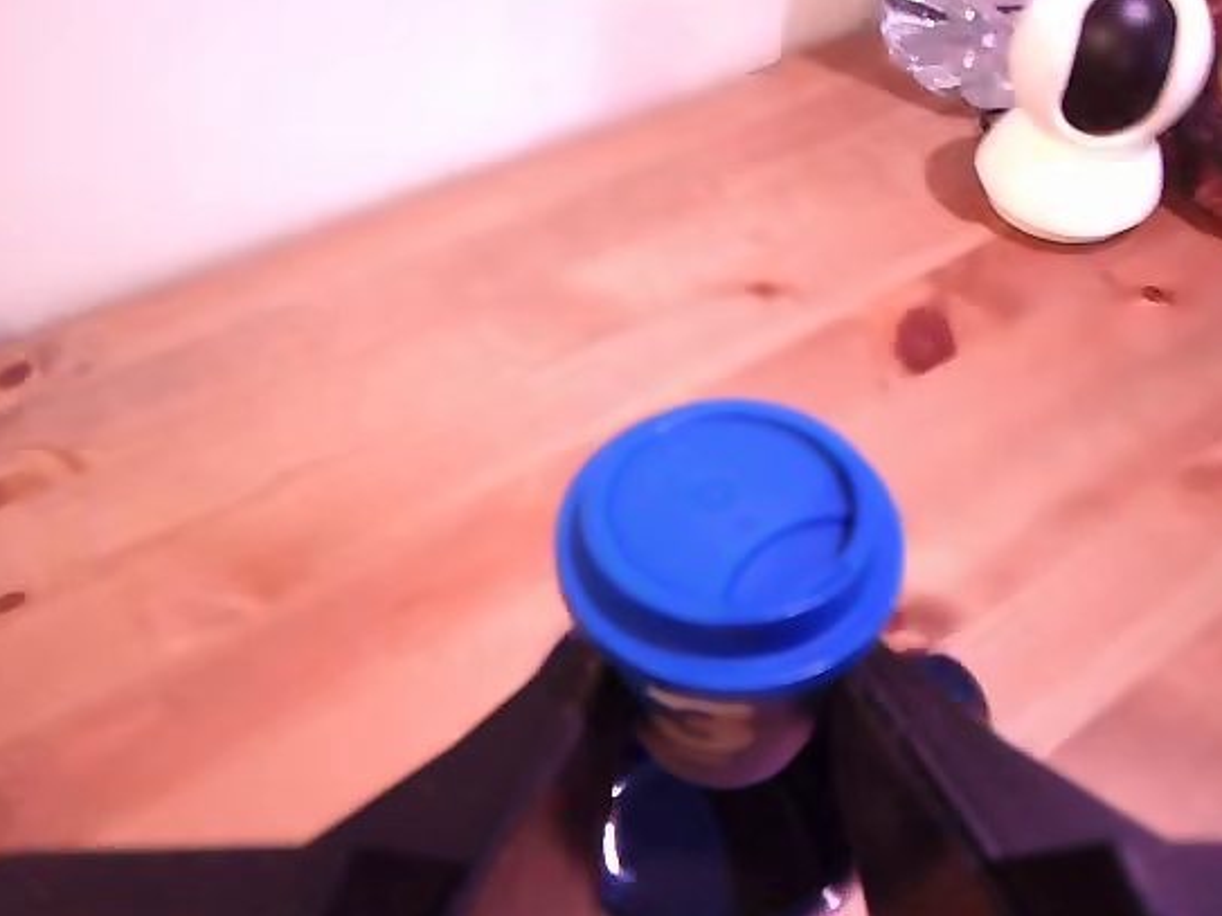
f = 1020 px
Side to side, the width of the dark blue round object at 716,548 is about 3.3 cm.
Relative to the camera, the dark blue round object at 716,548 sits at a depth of 9.3 cm.
